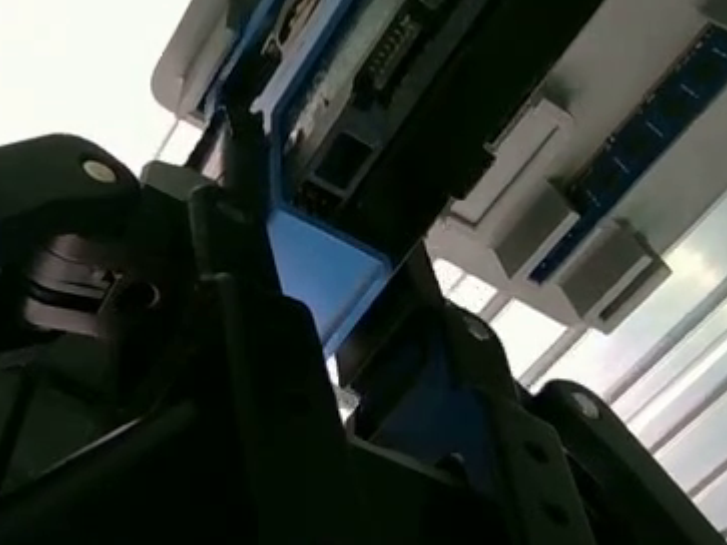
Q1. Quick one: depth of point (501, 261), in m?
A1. 0.316 metres

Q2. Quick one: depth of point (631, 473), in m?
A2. 0.113 metres

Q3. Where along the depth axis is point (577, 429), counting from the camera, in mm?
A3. 119 millimetres

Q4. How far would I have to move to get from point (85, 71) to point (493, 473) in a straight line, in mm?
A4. 235 millimetres

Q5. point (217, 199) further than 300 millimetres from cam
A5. no

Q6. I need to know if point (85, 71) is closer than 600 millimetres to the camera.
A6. yes

